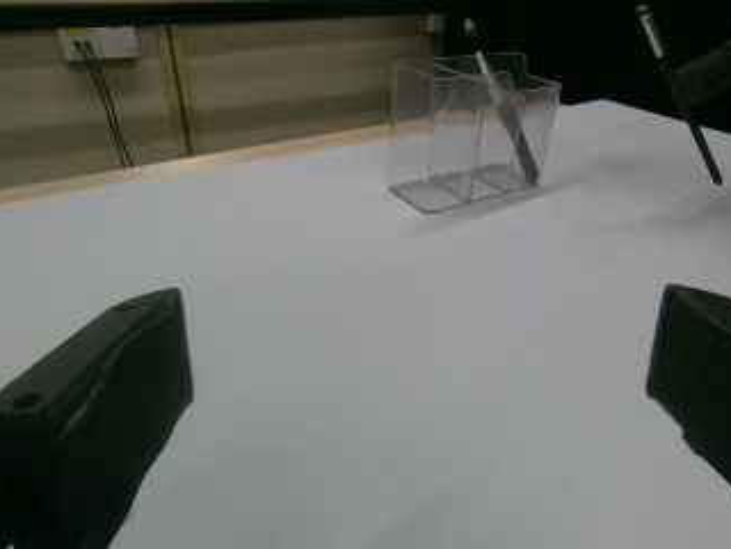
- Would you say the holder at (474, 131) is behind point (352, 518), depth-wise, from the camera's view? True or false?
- True.
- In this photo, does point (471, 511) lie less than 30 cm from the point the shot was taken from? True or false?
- True.
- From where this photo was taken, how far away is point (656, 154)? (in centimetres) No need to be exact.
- Point (656, 154) sits about 50 cm away.
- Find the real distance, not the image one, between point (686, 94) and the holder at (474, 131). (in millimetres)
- About 150 mm, straight-line.
